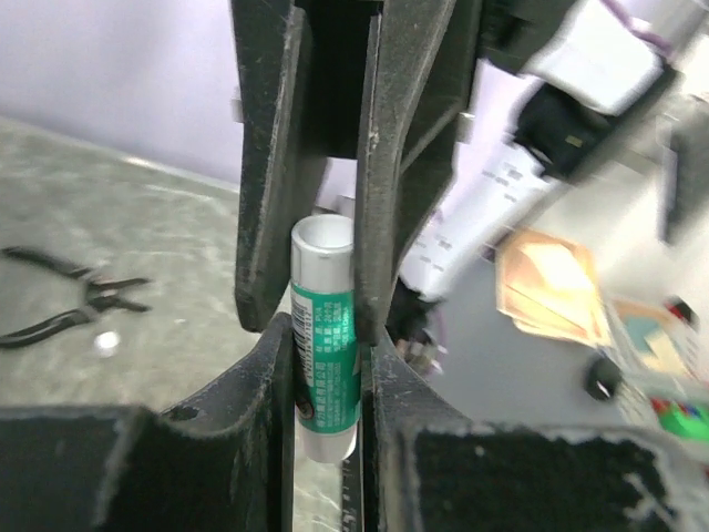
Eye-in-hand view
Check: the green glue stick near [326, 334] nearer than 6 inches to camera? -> Yes
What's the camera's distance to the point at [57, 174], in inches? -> 25.9 inches
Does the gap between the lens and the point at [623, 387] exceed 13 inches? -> Yes
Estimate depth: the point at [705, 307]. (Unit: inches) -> 59.6 inches
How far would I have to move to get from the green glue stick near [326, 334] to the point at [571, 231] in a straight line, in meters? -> 1.193 meters
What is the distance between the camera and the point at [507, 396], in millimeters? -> 719 millimeters
